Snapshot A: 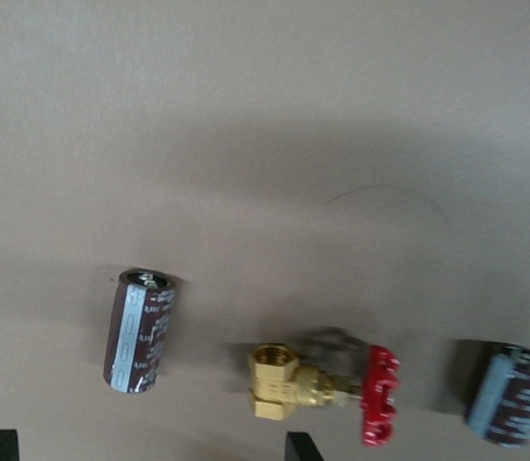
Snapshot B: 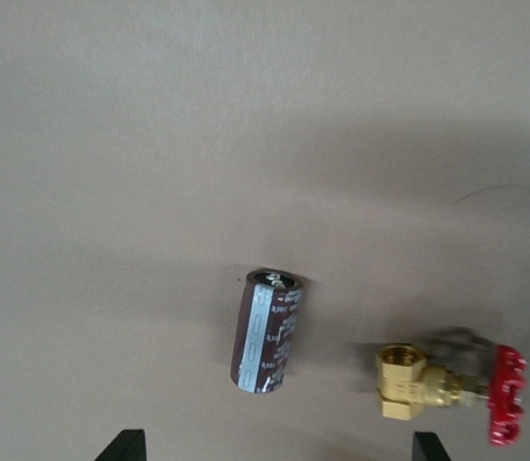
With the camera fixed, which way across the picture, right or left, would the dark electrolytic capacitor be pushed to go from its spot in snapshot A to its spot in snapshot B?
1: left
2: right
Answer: 2
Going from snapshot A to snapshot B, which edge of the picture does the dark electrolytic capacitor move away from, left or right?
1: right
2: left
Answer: 2
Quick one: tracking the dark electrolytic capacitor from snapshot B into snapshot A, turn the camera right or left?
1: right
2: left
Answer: 2
